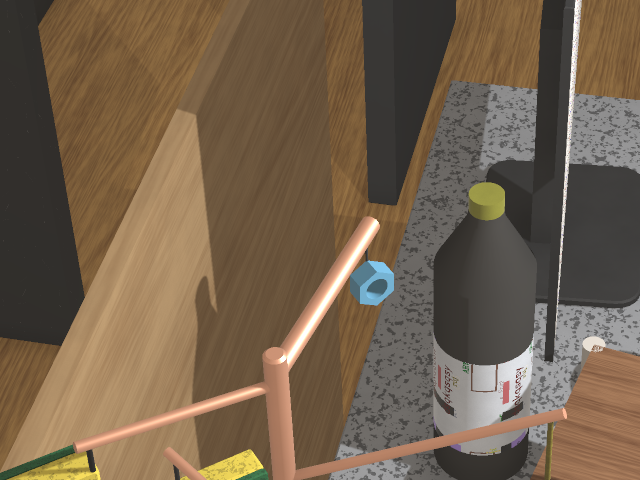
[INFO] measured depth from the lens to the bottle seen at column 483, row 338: 1.55 meters.
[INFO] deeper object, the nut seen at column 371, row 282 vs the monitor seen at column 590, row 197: The monitor.
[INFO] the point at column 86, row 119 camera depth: 3.48 meters.
